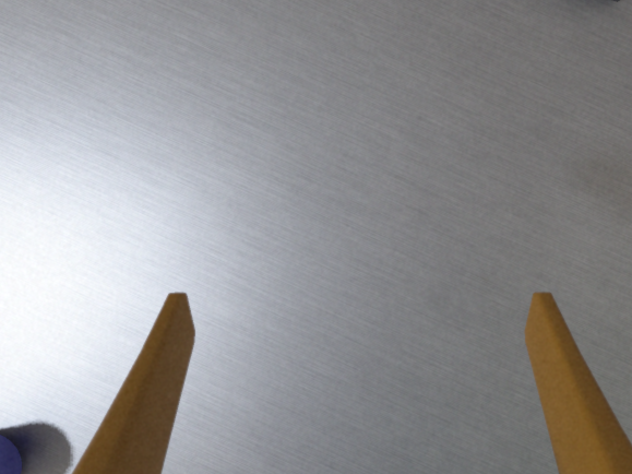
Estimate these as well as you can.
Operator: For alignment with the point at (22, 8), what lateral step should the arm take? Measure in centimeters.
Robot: For the fingers to line up with the point at (22, 8), the hand should shift 13.2 cm left.
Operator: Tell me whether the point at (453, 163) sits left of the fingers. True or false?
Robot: false
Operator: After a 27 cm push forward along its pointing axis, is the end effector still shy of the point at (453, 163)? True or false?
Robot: false
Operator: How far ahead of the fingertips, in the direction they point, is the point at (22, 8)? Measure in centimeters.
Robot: Measured along the approach axis, the fingertips are short of the point at (22, 8) by 16.4 cm.
